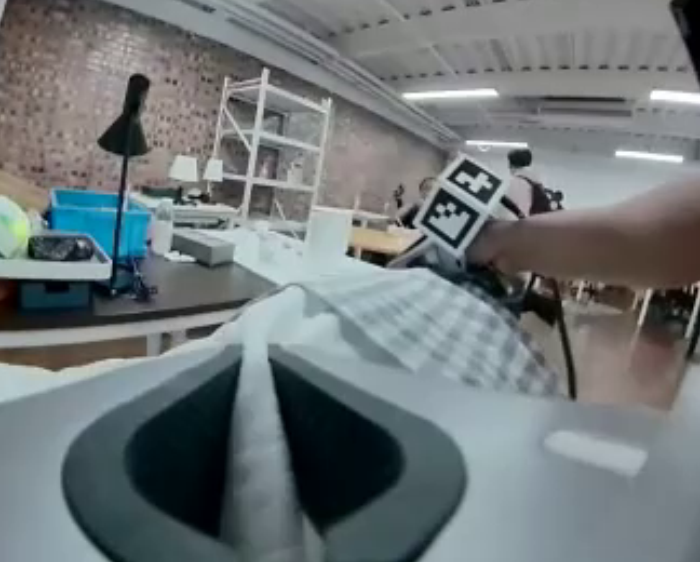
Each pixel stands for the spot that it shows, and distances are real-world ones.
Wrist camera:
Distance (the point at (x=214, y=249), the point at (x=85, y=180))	2.01 m
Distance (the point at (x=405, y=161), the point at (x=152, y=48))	4.87 m
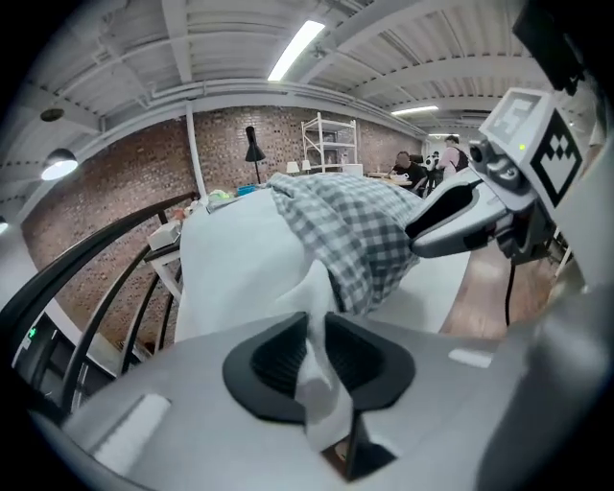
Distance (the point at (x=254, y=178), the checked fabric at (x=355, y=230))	2.97 m
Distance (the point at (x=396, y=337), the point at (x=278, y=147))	3.28 m
